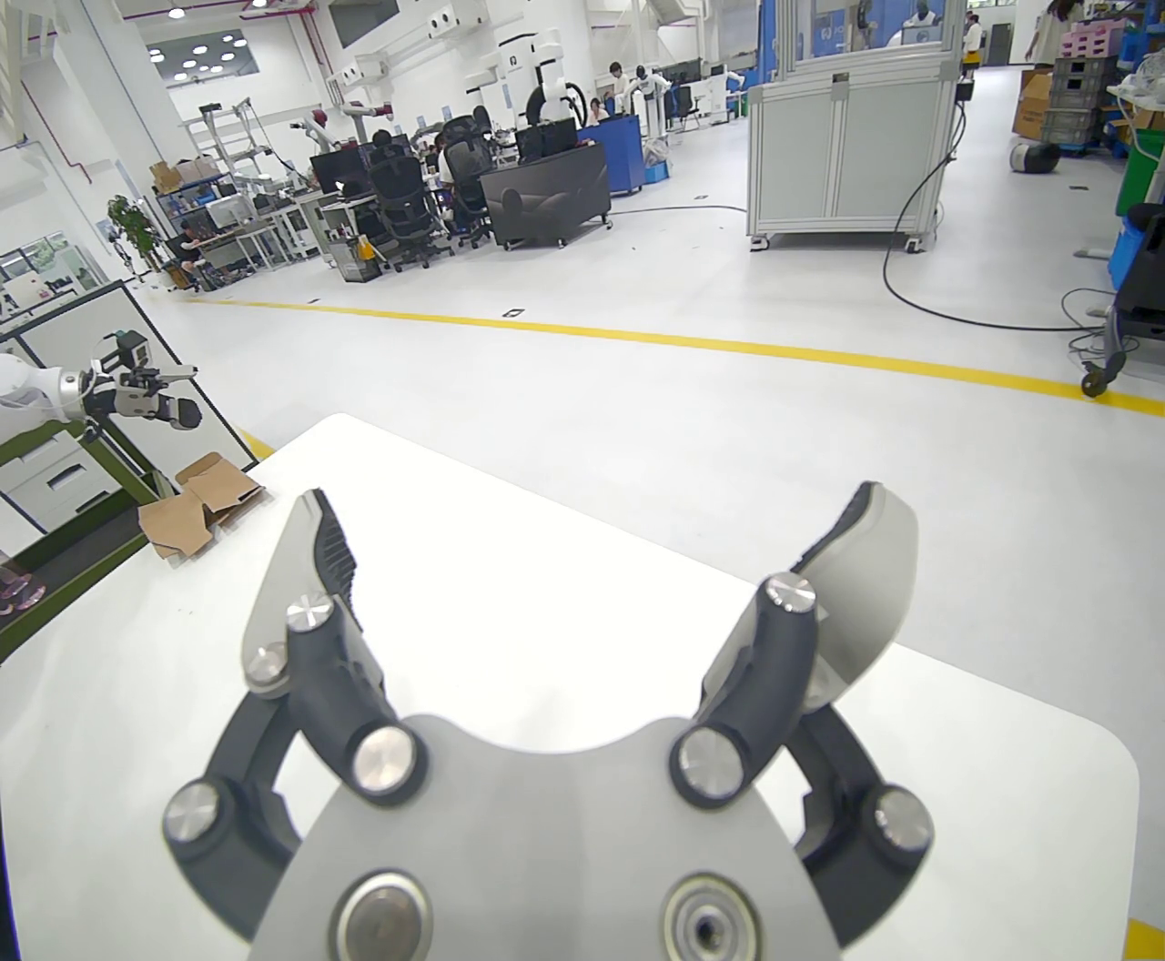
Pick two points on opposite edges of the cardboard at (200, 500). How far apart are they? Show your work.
Actual size ≈ 14.3 cm
Opposite edges: (153, 544), (237, 468)
Size in pixels = √((237 - 153)² + (544 - 468)²) = 113 px
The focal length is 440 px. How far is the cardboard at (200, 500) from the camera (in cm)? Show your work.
Distance = focal length × actual size / size in pixels = 440 × 14.3 / 113 = 55.7 cm
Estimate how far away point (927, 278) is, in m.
2.14
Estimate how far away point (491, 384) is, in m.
2.03
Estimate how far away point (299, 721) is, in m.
0.07
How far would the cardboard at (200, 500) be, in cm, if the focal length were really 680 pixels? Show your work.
Distance = focal length × actual size / size in pixels = 680 × 14.3 / 113 = 86.1 cm
